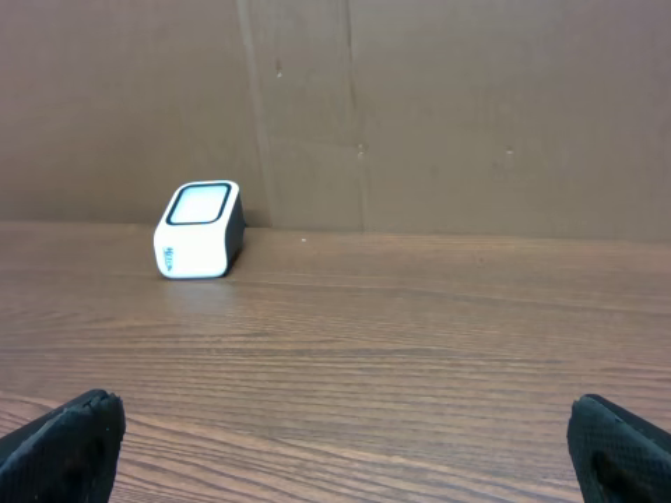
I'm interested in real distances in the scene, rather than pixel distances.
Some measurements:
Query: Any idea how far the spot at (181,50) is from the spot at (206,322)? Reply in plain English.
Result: roughly 38.9 cm
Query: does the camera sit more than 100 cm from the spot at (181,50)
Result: no
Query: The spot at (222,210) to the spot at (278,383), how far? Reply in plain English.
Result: Roughly 26.9 cm.
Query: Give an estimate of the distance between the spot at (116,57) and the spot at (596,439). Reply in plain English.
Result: It's about 75.9 cm.
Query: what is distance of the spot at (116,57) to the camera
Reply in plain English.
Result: I'd estimate 66.8 cm.
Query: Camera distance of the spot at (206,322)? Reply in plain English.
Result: 47.8 cm, roughly.
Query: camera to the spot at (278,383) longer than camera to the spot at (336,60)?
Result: no
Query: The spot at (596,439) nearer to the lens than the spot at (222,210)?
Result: yes
